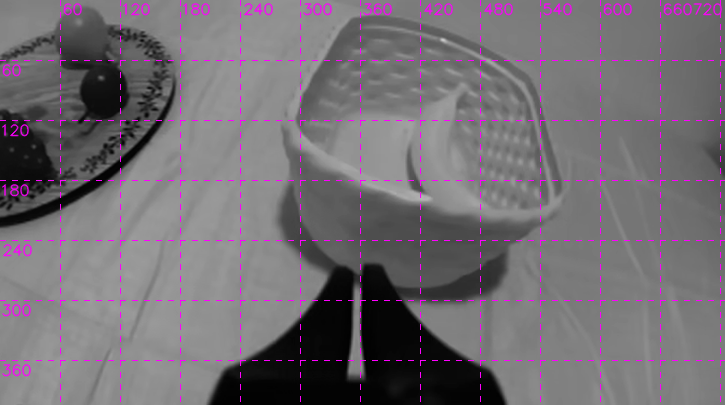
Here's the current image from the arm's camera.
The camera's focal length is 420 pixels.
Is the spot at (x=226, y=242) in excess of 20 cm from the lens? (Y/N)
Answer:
Y
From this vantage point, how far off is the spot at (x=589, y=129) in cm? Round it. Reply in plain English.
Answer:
Roughly 51 cm from the viewpoint.
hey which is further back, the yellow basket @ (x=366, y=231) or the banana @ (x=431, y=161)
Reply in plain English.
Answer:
The banana is more distant.
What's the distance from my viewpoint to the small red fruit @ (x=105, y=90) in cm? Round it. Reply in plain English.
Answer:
Roughly 32 cm.
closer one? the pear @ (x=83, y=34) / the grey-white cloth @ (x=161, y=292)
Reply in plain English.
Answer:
The grey-white cloth, I think.
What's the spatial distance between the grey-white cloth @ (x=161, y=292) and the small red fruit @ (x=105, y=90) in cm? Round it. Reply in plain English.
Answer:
~20 cm
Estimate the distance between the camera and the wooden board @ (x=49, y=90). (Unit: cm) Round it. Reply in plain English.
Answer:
About 35 cm from the camera.
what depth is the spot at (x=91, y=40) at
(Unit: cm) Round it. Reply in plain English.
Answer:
Its depth is about 36 cm.
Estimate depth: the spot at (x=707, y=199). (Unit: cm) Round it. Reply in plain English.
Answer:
Its depth is about 50 cm.
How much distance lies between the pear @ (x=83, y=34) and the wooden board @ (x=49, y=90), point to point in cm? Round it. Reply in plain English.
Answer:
I'd say 7 cm.
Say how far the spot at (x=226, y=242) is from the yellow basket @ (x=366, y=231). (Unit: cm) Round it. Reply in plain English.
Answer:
It comes to 12 cm.
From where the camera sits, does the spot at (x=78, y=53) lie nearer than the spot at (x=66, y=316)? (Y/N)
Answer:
N
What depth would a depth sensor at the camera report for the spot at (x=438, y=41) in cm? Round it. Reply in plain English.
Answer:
Estimated at 36 cm.
